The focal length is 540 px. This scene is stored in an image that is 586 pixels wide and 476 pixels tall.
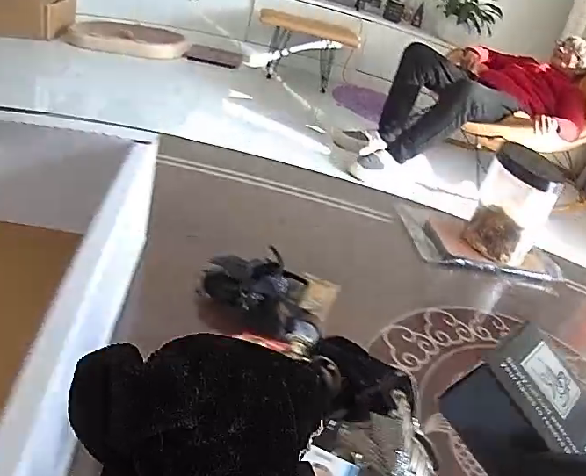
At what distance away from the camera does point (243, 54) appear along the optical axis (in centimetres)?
282.2

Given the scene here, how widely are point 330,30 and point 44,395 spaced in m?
2.711

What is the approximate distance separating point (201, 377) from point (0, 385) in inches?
10.56

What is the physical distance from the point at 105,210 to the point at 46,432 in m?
0.154

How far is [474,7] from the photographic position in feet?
8.858

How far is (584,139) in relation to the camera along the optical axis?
2.086 m

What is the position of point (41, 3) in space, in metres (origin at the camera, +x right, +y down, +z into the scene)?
(-1.197, -1.260, 2.372)

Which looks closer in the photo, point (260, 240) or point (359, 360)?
point (359, 360)

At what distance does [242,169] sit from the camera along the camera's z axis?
0.637 metres

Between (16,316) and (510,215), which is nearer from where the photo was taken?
(16,316)

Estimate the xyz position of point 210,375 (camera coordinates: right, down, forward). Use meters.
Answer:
(-0.016, 0.027, 0.104)

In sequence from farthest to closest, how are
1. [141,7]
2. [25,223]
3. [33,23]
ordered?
[141,7]
[33,23]
[25,223]

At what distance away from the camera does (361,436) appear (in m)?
0.316

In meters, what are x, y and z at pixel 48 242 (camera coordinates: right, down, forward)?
(-0.206, -0.001, 0.427)

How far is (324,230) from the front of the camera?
573mm

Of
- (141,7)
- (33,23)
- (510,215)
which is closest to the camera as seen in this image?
(510,215)

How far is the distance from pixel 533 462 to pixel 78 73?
2432 mm

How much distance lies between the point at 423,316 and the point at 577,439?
0.312 metres

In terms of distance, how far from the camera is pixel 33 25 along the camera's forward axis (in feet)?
7.960

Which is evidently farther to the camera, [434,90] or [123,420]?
[434,90]

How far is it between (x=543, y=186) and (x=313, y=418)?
0.542m

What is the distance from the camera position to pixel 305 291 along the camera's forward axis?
46.3cm

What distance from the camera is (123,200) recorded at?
33.3 cm
